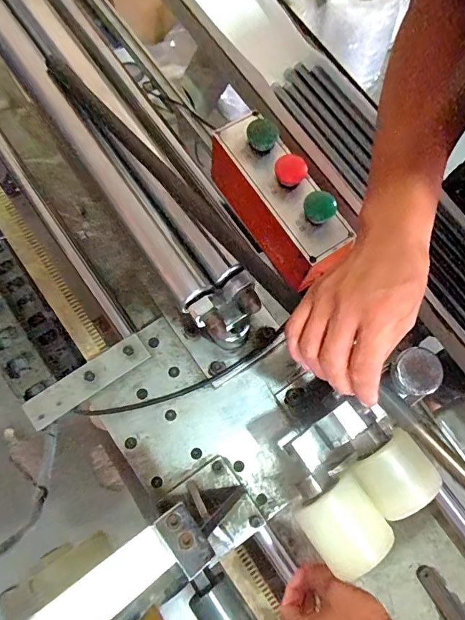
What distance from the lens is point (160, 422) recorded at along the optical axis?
529 mm

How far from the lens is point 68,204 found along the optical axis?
735 millimetres

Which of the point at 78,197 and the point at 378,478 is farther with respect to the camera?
the point at 78,197

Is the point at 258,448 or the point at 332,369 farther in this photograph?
the point at 258,448

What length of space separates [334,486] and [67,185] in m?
0.64

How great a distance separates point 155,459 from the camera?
0.52 m

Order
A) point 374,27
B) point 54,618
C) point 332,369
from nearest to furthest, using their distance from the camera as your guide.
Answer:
point 54,618 < point 332,369 < point 374,27

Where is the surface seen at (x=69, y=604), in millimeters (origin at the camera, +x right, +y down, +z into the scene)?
(-95, 174, 235)

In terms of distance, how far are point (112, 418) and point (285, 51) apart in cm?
59.6

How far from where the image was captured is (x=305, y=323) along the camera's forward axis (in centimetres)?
32.8

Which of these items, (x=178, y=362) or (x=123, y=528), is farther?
(x=178, y=362)

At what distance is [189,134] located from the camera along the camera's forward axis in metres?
0.81

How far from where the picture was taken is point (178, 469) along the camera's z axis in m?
0.51

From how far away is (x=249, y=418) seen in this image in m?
0.53

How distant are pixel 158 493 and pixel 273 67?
633mm

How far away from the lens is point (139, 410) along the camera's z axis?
531 millimetres

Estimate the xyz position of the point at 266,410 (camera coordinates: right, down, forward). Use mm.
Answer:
(46, 134, 527)

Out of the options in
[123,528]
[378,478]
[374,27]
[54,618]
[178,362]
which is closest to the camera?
[54,618]

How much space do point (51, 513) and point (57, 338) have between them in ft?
1.45

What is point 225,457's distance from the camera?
0.51 metres

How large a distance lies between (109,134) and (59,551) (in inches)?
17.36

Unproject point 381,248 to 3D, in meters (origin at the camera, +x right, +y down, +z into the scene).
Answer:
(0.118, -0.047, 0.320)

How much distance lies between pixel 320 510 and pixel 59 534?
320 millimetres
